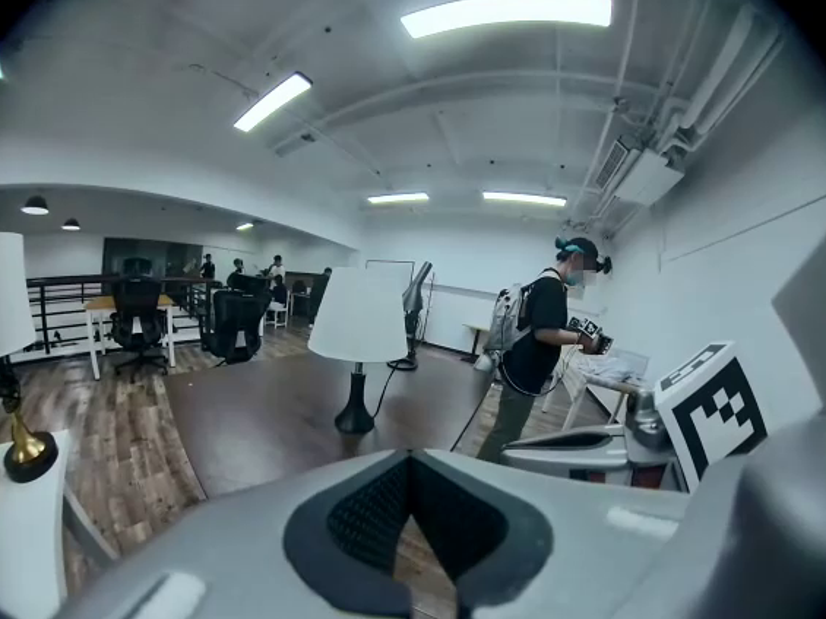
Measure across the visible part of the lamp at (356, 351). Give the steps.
True size ≈ 15.2 cm
Edges: (310, 335), (383, 361)
Size in the image = √((383 − 310)² + (361 − 335)²) = 77 px
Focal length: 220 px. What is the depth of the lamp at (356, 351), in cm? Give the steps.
Depth = focal length × true size ÷ size in the image = 220 × 15.2 ÷ 77 = 43.4 cm
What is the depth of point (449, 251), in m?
4.123
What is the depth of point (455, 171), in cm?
290.9
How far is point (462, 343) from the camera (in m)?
4.329
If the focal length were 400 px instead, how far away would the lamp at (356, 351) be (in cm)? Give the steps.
Depth = focal length × true size ÷ size in the image = 400 × 15.2 ÷ 77 = 79.0 cm
